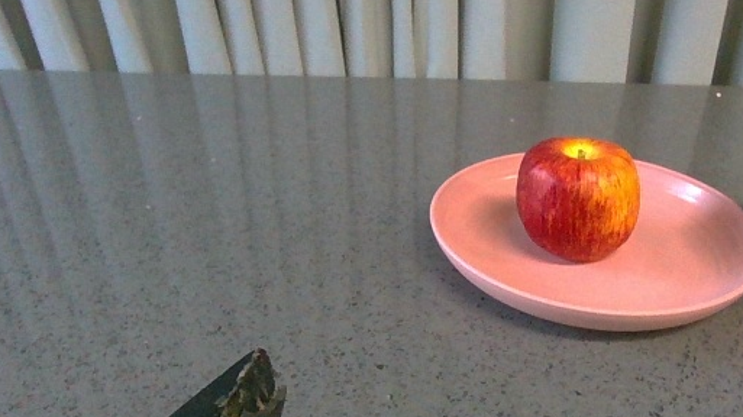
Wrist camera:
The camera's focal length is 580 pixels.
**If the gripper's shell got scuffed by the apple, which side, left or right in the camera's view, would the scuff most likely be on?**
Right.

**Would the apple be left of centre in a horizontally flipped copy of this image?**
Yes.

